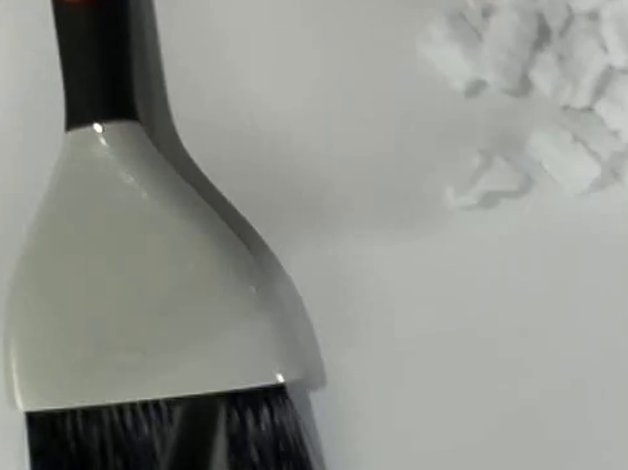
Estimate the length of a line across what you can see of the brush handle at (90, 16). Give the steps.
Real span ≈ 3.4 cm
Edge pixels: (54, 20), (130, 12)
Apparent span = √((130 − 54)² + (20 − 12)²) = 76 px
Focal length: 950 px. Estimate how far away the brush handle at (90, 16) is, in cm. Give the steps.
Depth = focal length × real span ÷ apparent span = 950 × 3.4 ÷ 76 = 42.5 cm
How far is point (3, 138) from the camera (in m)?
0.48
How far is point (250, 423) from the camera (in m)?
0.43
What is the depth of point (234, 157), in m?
0.44
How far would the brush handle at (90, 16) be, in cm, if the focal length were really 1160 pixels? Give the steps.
Depth = focal length × real span ÷ apparent span = 1160 × 3.4 ÷ 76 = 51.9 cm
